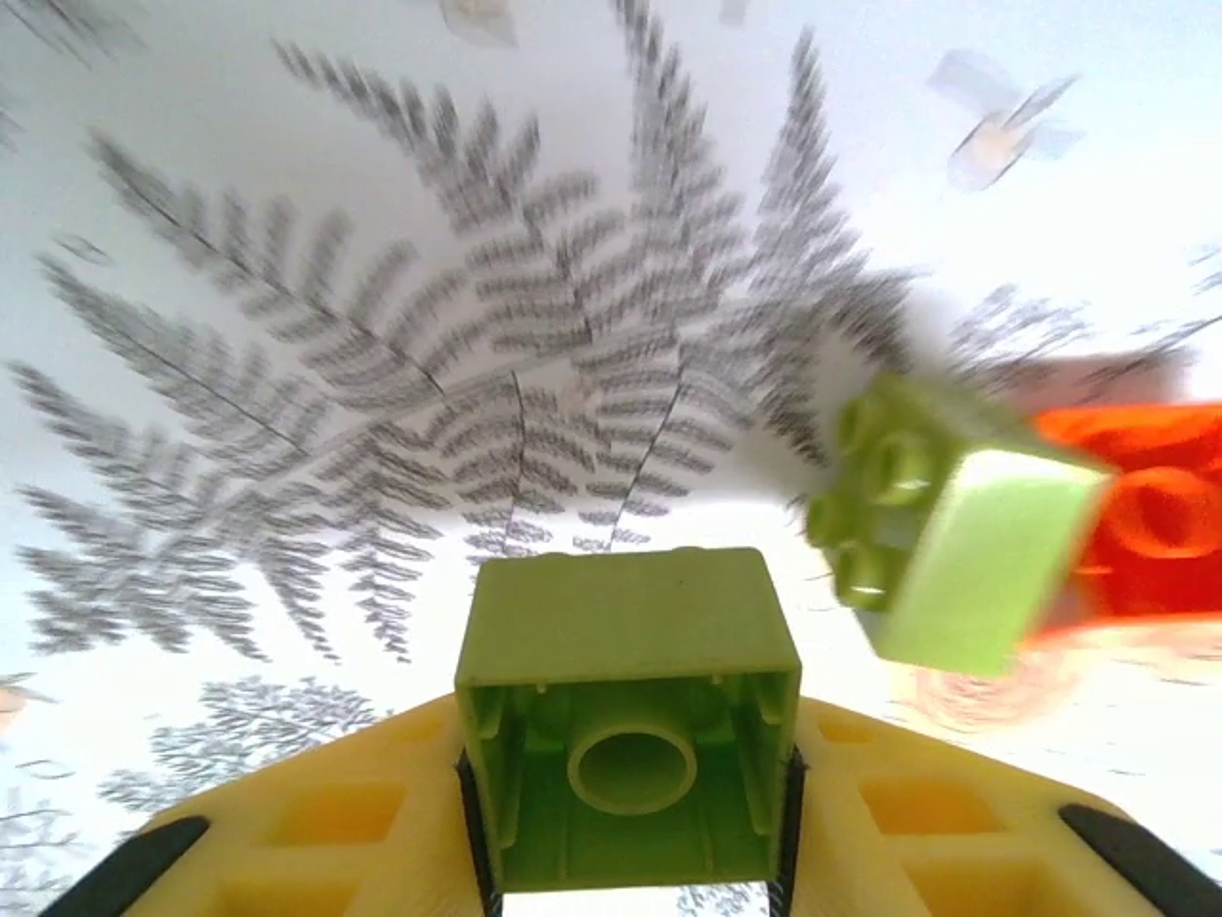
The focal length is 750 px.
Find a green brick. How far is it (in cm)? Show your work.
Location: (625, 682)
Endpoints: (464, 726), (794, 711)
Apparent size = √((794 − 464)² + (726 − 711)²) = 330 px
Real size ≈ 3.2 cm
Depth = focal length × real size / apparent size = 750 × 3.2 / 330 = 7.3 cm
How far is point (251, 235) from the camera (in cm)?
10.6
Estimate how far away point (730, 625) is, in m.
0.072
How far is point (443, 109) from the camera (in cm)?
10.0
